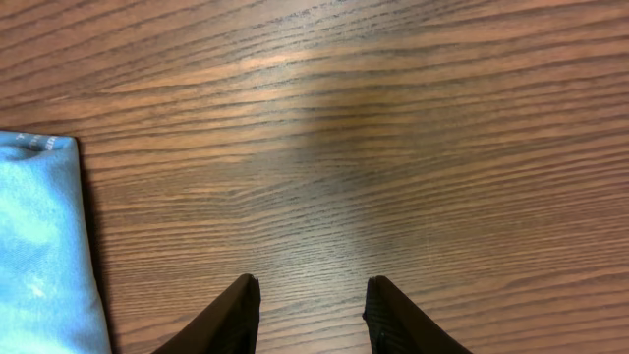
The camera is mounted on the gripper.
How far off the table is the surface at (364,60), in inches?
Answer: 0
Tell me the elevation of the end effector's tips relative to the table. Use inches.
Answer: 4
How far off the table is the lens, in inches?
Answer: 7
